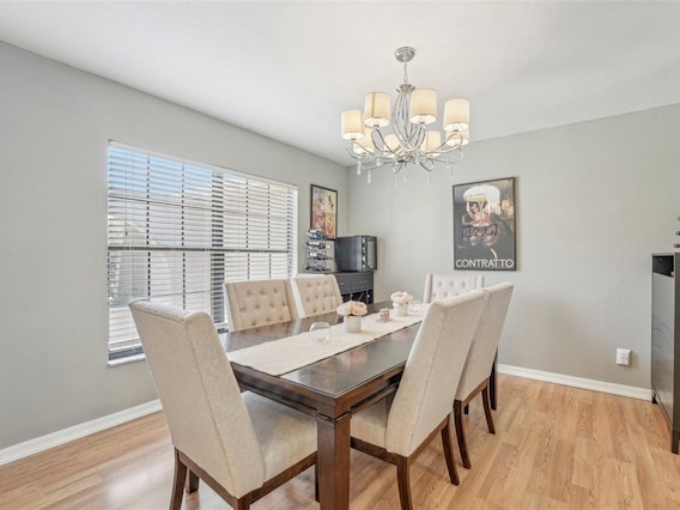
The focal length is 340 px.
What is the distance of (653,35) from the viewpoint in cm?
185

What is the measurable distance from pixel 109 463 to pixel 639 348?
3.98m

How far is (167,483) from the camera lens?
1861 mm

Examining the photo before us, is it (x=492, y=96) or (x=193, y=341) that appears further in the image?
(x=492, y=96)

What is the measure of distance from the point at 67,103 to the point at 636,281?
4.50m

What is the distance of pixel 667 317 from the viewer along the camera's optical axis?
222 cm

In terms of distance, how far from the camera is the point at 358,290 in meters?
4.16

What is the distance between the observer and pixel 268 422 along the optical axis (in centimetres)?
146

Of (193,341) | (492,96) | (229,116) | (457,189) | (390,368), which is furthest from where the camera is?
(457,189)

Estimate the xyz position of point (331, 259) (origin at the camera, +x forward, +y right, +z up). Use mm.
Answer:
(4408, -105, -52)

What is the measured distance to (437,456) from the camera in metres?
2.03

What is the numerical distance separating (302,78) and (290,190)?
5.53 feet

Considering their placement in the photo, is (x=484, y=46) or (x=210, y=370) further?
(x=484, y=46)

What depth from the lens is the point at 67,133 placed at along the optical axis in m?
2.34

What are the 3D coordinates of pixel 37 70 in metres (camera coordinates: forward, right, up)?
(2.23, -1.88, 1.15)

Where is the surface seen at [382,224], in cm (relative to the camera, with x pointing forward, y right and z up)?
(435, 55, 39)

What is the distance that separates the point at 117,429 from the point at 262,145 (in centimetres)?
272

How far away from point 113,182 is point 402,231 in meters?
2.91

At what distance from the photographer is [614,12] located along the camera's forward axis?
5.53 feet

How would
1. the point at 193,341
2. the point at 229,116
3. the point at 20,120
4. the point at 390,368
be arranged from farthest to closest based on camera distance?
1. the point at 229,116
2. the point at 20,120
3. the point at 390,368
4. the point at 193,341

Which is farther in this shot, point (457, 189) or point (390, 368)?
point (457, 189)

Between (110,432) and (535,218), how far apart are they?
3922 millimetres

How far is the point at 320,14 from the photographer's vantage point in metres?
1.77
